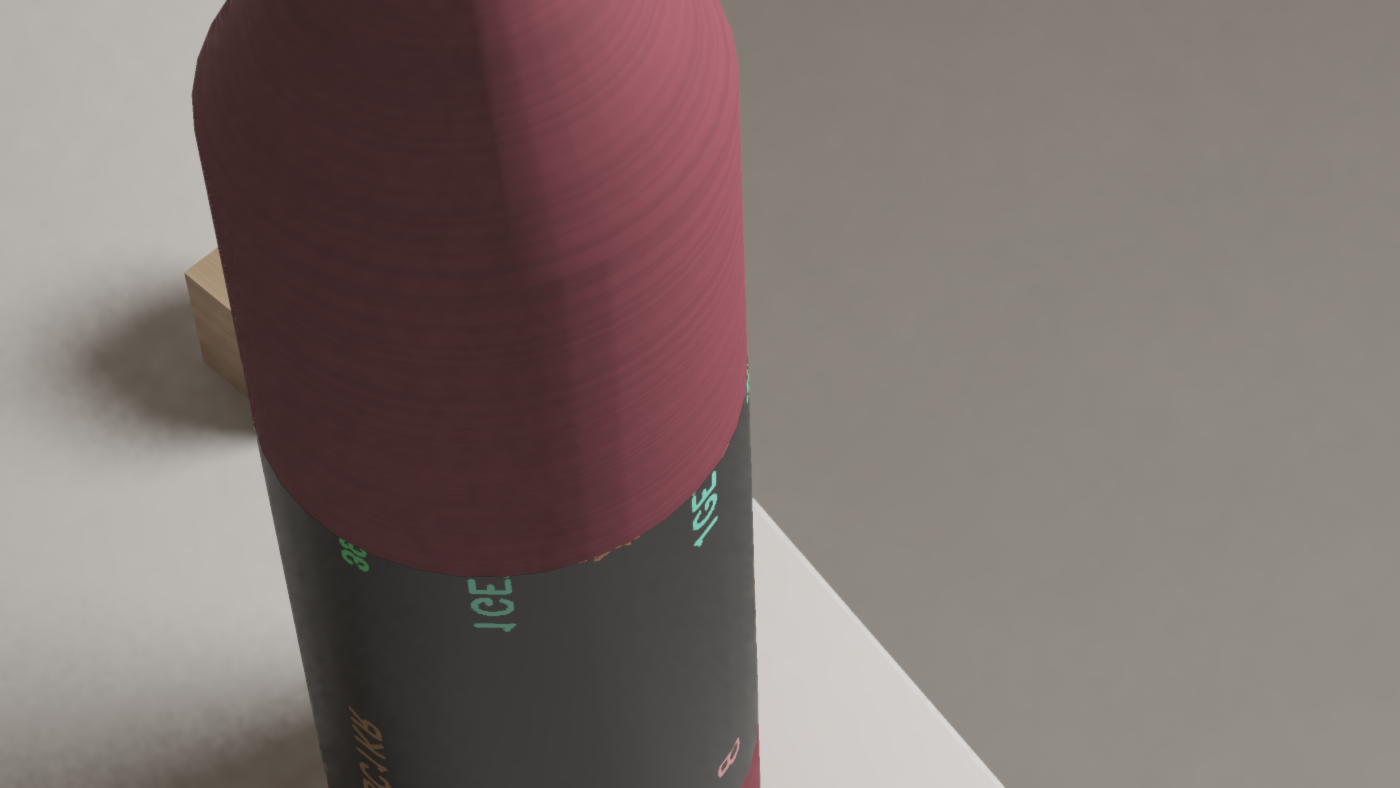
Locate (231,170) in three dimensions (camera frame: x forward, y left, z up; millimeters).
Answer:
(606, 73, 35)

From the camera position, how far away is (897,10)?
1847 mm

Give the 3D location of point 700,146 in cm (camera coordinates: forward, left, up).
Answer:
(60.7, 0.0, 3.9)

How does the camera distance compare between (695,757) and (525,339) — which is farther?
(695,757)

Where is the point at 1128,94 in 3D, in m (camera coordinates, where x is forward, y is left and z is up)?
(1.811, -0.201, 0.140)

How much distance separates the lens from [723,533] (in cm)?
68.8

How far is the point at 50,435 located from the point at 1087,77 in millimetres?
1015

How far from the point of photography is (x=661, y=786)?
72.9cm

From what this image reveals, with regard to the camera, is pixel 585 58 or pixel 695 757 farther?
pixel 695 757

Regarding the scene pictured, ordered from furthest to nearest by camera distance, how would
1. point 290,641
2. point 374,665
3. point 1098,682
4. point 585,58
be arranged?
point 1098,682 > point 290,641 > point 374,665 > point 585,58

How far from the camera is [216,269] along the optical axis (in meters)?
0.86

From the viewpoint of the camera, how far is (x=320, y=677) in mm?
719

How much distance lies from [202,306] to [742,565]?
19.9 centimetres

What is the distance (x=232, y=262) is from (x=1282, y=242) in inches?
46.52

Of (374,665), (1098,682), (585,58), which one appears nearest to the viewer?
(585,58)

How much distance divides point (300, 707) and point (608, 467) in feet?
0.67

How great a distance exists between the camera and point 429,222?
0.59 meters

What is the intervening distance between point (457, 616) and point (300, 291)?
0.08m

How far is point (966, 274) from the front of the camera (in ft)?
5.74

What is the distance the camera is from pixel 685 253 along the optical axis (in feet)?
2.02

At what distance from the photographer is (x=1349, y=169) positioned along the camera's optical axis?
70.10 inches

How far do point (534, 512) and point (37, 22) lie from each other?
1.146 feet
